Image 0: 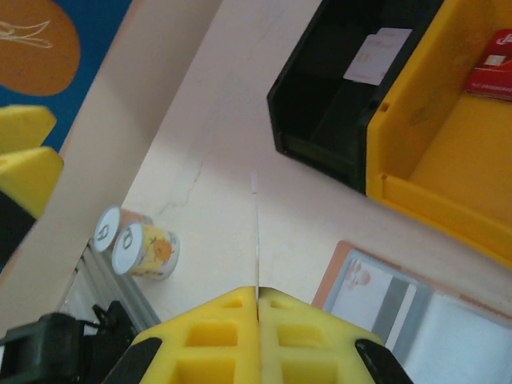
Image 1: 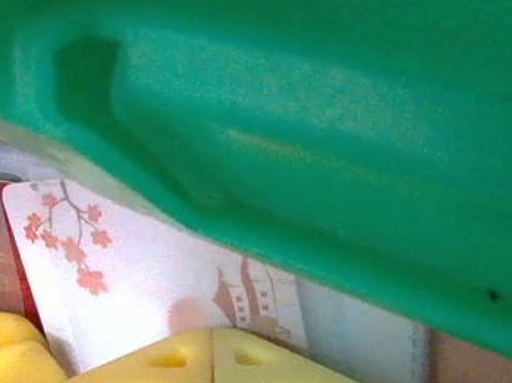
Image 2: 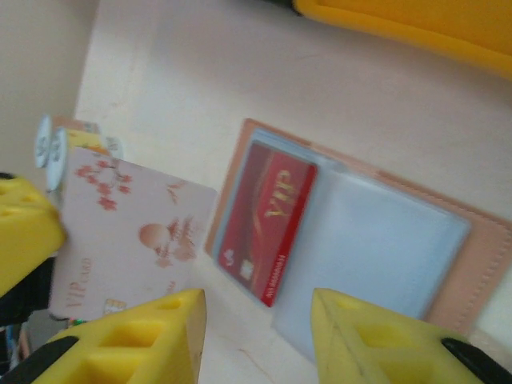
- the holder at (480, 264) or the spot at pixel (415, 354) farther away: the holder at (480, 264)
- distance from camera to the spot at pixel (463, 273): 5 inches
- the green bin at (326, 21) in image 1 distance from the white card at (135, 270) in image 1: 3 inches
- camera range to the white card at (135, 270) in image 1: 4 inches
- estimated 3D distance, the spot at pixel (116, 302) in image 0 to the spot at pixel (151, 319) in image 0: 4 inches
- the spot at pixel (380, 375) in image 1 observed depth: 3 inches
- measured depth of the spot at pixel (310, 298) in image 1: 3 inches
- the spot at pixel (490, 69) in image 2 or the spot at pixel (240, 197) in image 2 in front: the spot at pixel (490, 69) in image 2
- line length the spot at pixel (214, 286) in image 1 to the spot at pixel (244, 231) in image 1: 2 inches
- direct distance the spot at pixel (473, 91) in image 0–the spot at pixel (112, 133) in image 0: 24 inches
